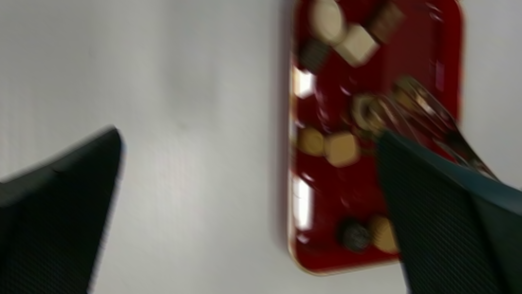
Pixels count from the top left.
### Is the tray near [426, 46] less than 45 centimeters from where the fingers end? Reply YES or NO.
YES

